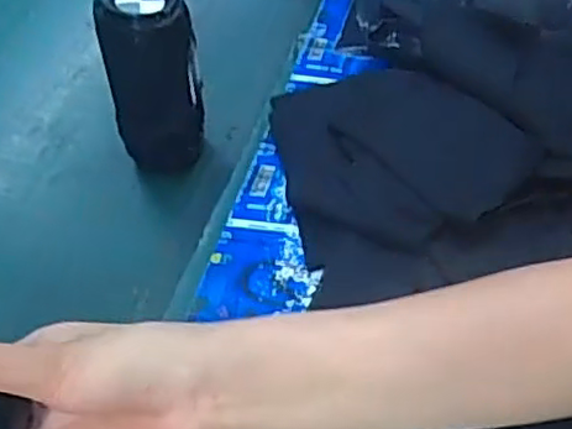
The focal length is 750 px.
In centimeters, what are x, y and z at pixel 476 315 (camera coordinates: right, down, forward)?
(9.4, 5.1, 36.7)

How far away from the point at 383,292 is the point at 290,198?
0.109 metres

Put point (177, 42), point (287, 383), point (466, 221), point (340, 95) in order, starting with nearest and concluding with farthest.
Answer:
point (287, 383) → point (466, 221) → point (177, 42) → point (340, 95)

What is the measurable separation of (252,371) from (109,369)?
0.062 m

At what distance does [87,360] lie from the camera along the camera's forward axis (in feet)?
1.165

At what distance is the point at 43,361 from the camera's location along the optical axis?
1.153 ft

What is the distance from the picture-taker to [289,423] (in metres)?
0.368

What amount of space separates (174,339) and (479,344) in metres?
0.146

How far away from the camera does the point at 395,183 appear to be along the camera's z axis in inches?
20.49

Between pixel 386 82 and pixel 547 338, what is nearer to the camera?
pixel 547 338

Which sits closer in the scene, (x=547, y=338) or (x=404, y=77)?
(x=547, y=338)

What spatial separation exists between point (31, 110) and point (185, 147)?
15.4cm

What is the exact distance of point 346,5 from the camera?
0.745 meters

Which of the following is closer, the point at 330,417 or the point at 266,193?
the point at 330,417

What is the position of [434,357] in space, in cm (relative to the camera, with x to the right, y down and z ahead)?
(7.2, 7.0, 36.3)

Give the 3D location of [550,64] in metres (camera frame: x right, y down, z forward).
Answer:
(0.189, -0.108, 0.517)

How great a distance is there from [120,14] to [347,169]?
0.614 feet

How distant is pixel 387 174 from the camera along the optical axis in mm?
526

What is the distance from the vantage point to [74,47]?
74.7cm

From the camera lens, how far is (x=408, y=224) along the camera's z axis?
51.0cm

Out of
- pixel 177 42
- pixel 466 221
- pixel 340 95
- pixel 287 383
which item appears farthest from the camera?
pixel 340 95

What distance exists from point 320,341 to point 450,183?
187 millimetres

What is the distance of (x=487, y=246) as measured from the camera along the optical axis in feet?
1.608
